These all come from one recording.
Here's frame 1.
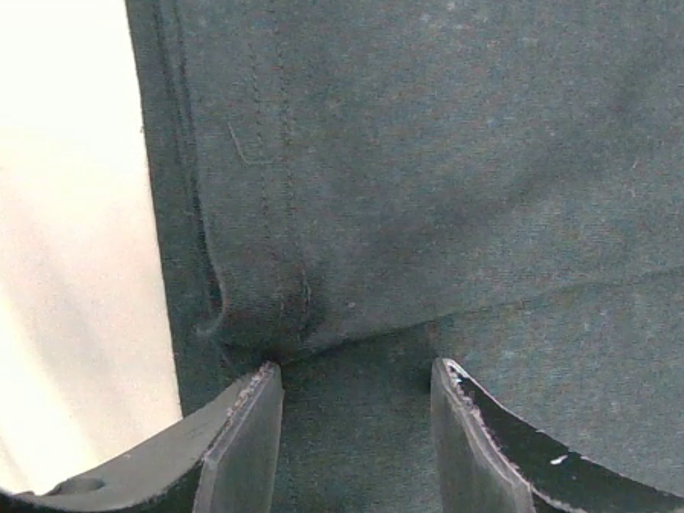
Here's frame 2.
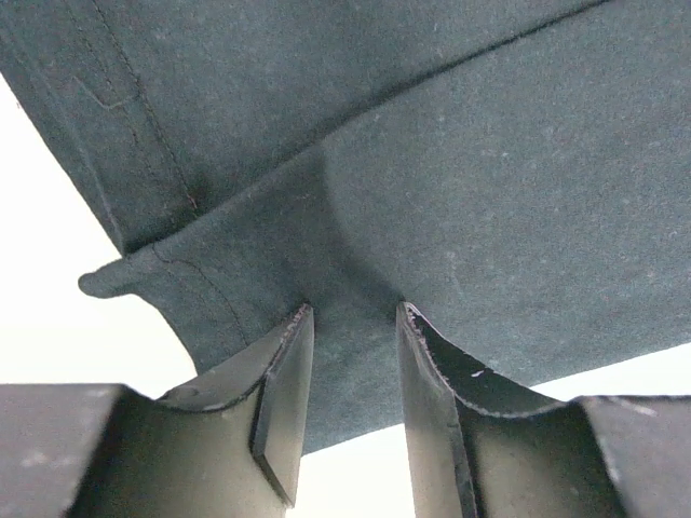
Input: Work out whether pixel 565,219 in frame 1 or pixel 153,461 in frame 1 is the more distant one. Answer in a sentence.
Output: Pixel 565,219 in frame 1 is deeper.
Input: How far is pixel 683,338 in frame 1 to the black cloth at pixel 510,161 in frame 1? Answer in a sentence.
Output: It comes to 63 millimetres.
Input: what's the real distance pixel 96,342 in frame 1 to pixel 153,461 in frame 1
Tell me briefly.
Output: Roughly 78 millimetres.
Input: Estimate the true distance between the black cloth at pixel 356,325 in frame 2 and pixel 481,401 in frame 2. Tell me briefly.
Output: About 86 millimetres, straight-line.
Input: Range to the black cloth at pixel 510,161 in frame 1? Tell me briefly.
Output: Roughly 142 millimetres from the viewpoint.
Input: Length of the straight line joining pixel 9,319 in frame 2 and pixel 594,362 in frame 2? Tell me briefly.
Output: Approximately 213 millimetres.
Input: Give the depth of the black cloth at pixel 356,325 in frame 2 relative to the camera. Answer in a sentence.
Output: It's 152 millimetres away.
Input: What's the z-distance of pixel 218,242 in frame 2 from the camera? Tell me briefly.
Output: 136 millimetres, roughly.
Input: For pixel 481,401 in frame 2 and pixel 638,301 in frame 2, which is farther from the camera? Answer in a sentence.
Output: I think pixel 638,301 in frame 2.
